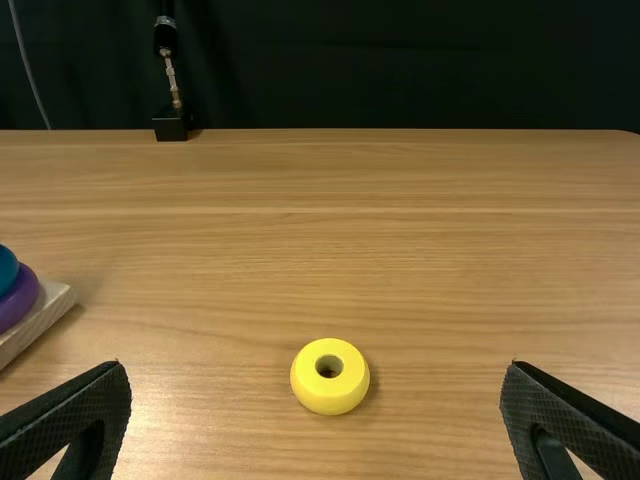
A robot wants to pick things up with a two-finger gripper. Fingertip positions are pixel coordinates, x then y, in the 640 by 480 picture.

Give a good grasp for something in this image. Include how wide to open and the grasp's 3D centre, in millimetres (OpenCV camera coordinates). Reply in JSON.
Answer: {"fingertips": [[274, 382], [385, 386]], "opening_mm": 71, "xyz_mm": [10, 91, 247]}

